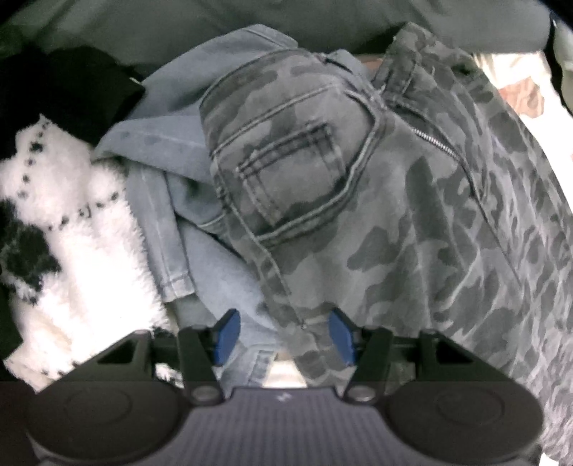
- How far away does the fluffy white sweater at pixel column 82, row 244 sit from the point where this was shot (meters)?
- I'd estimate 0.158m.
- At what distance from the camera does the light blue denim garment at pixel column 172, row 151 appear (meters)?
- Somewhere near 0.189m.
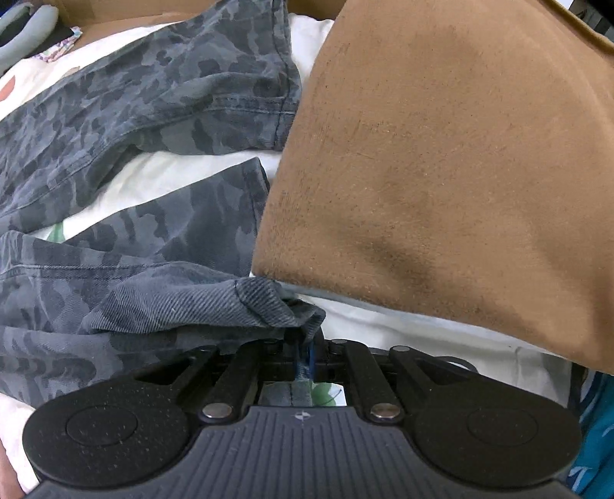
- How far away does pixel column 476, row 82 sit from the point where this was shot (meters)?
- I'd estimate 0.071m.
- At what distance from the camera does pixel column 221, row 143 appear (meters)?
- Somewhere near 0.221m.
